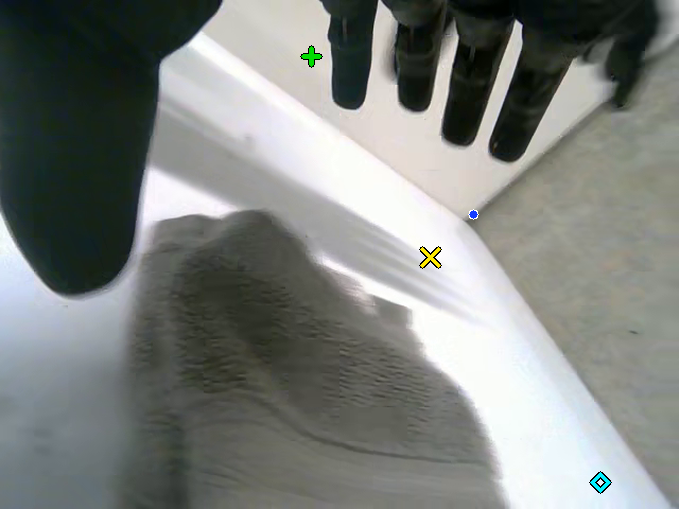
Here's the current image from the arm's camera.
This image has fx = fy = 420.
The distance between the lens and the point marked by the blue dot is 85.6 cm.
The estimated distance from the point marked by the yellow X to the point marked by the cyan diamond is 27.6 cm.
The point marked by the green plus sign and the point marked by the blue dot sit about 46.7 cm from each other.
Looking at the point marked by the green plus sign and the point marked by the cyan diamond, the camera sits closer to the point marked by the cyan diamond.
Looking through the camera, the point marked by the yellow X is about 50.6 cm away.
